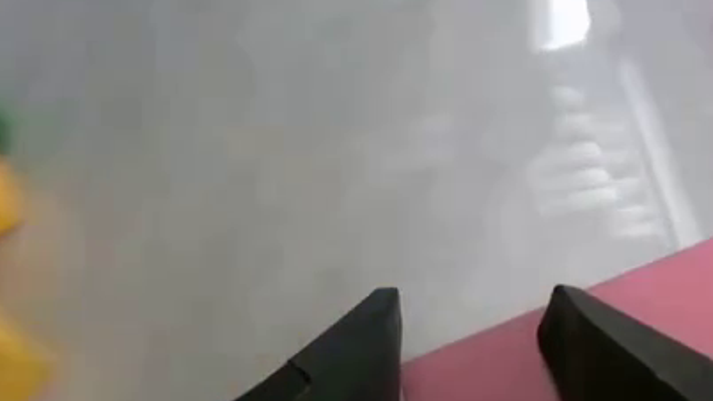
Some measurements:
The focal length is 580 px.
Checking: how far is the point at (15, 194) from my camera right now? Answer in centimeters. I'd say 18.2cm.
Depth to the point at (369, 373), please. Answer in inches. Estimated at 2.9in.
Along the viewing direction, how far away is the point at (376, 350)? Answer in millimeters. The camera is 78mm from the point at (376, 350).
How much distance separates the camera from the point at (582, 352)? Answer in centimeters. 9.0cm, roughly.
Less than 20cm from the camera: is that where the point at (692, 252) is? Yes.
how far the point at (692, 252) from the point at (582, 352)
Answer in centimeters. I get 3.3cm.
